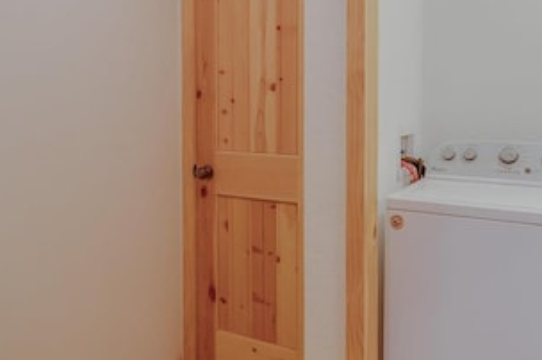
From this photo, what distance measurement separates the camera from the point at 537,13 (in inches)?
75.6

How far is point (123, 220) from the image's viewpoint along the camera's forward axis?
6.69ft

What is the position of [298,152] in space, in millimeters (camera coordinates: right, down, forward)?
(121, -124, 1962)

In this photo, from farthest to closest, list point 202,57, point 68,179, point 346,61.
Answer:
1. point 202,57
2. point 68,179
3. point 346,61

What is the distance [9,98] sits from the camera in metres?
1.58

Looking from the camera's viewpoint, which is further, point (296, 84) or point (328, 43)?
point (296, 84)

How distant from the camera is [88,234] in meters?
1.90

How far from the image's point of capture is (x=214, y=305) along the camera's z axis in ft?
7.69

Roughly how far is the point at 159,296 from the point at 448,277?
51.0 inches

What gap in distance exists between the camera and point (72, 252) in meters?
1.85

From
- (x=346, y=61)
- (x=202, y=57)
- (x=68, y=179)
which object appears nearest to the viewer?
(x=346, y=61)

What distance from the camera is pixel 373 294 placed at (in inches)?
62.8

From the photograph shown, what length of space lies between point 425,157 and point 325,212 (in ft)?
3.04

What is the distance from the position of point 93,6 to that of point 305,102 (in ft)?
3.05

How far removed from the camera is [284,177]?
202cm

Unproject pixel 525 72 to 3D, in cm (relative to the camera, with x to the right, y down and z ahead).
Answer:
(115, -49, 199)

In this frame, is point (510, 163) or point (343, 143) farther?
point (510, 163)

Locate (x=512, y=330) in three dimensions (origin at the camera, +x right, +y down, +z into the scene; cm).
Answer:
(76, 46, 150)

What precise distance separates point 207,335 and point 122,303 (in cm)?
49

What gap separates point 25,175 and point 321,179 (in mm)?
989

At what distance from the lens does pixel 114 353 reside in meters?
2.08

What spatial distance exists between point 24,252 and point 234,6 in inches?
49.0

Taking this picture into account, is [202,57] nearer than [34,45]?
No
